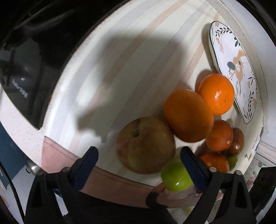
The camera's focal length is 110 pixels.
camera depth of the green apple at (x=176, y=177)	5.4 inches
the point at (x=158, y=175) depth	6.9 inches
sensor-to-striped cloth at (x=120, y=69) distance	4.8 inches
range to the point at (x=53, y=124)	4.7 inches
the point at (x=75, y=70) range from camera	4.3 inches
lens-to-point at (x=93, y=59) distance	4.4 inches
larger camera distance the point at (x=151, y=207) or the point at (x=148, y=47)	The point at (x=151, y=207)
the point at (x=134, y=191) distance from lens	6.9 inches
